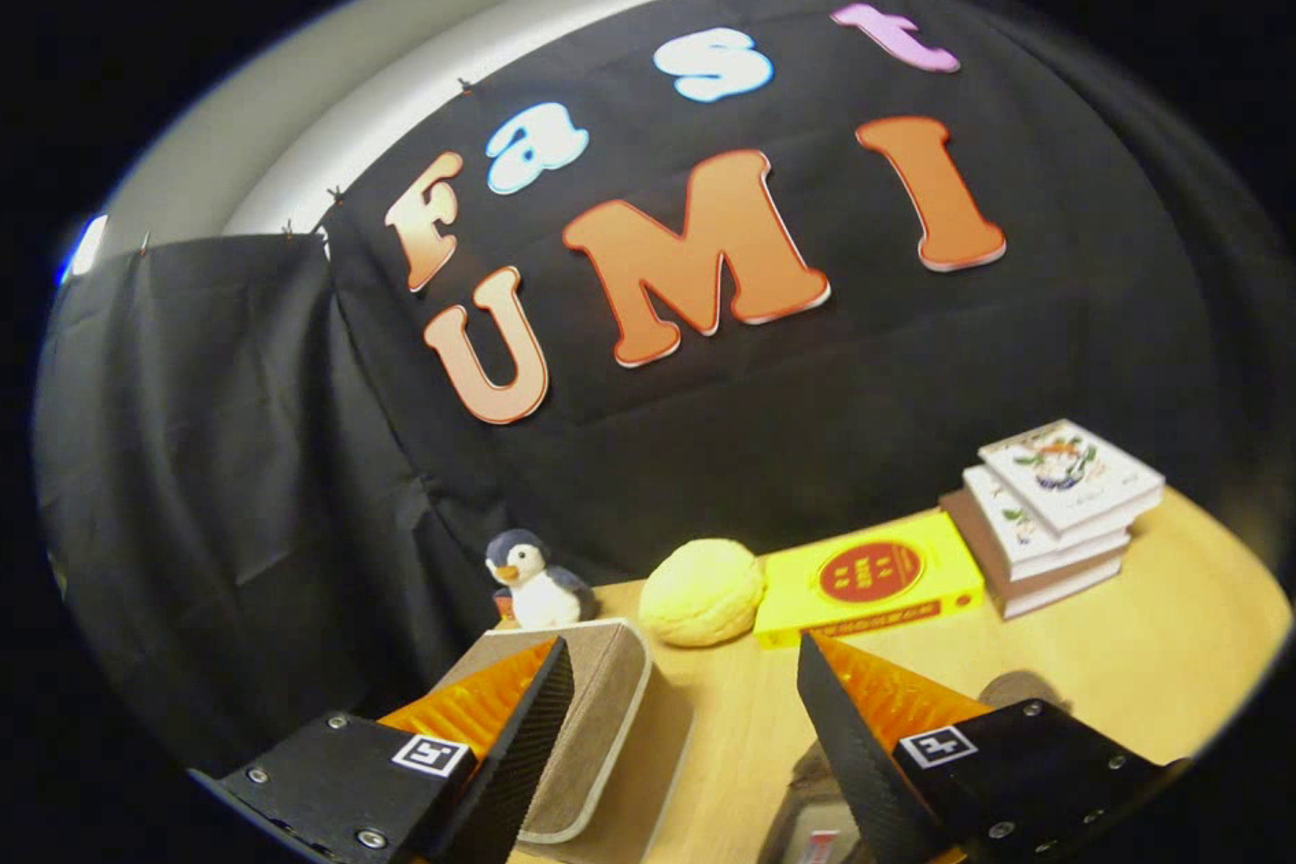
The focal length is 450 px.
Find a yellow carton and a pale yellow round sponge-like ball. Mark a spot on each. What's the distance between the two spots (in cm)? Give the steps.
Yellow carton: pixel (882, 576), depth ≈ 46.5 cm
Pale yellow round sponge-like ball: pixel (705, 583), depth ≈ 49.1 cm
Gap in the image plane ≈ 20.3 cm
Depth gap = 49.1 - 46.5 = 2.6 cm
Straight-line distance = √(gap in the image plane² + depth gap²) = √(20.3² + 2.6²) = 20.5 cm
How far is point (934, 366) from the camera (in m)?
0.588
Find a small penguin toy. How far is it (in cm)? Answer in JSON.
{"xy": [553, 597], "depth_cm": 61.5}
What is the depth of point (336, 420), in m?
0.881
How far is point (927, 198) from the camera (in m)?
0.485
